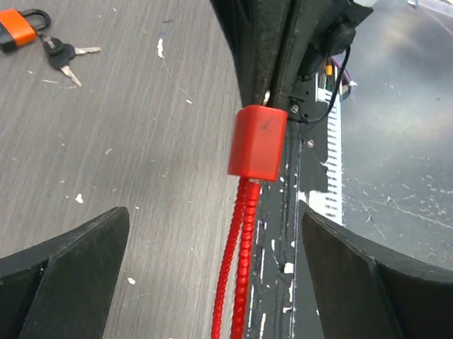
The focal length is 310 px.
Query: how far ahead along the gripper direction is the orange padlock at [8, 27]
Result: It's 0.281 m.
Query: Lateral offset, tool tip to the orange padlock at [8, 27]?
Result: Something like 0.245 m left.
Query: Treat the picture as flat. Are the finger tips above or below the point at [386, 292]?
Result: The finger tips appear above the point at [386, 292] in the picture.
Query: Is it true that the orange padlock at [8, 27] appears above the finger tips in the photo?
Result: Yes.
